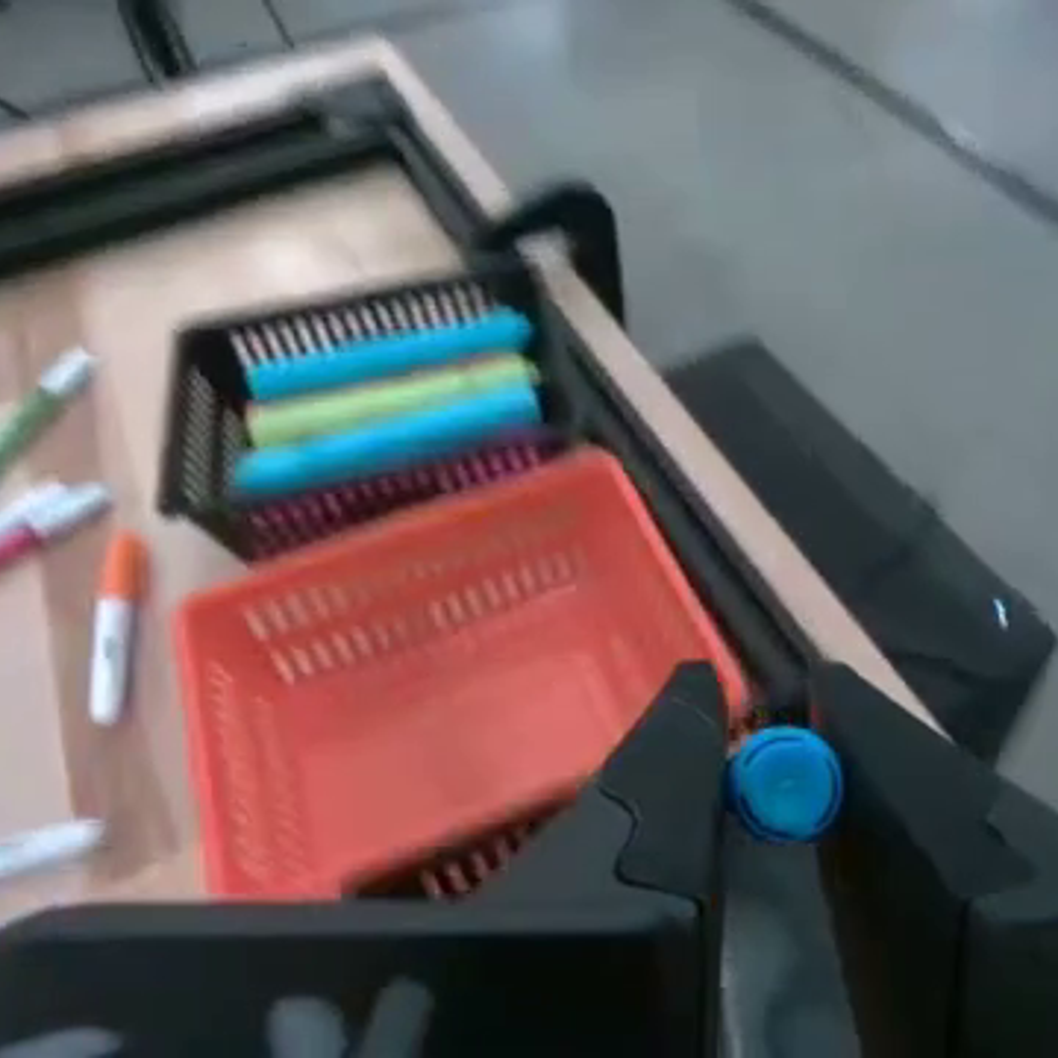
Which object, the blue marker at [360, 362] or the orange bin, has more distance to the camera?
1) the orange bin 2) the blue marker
2
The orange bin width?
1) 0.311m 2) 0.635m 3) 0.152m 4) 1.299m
3
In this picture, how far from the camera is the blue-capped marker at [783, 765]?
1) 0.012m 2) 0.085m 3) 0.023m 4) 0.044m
2
